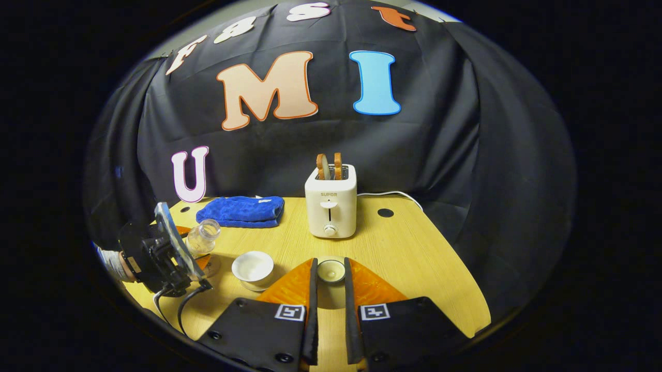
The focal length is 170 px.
[request] what is distance of the table at pixel <414, 268> to the camera
Answer in cm.
[reply] 29.3
[request] Give me the depth of the surface at <206, 198>. Answer in cm.
[reply] 67.4
[request] Work out how far the teacup at pixel <252, 267> is from the camera's viewpoint. Answer in cm.
[reply] 26.9
[request] Which has the lower depth value, the toaster at pixel <331, 206> or the folded blue cloth at pixel <241, 211>?
[reply] toaster
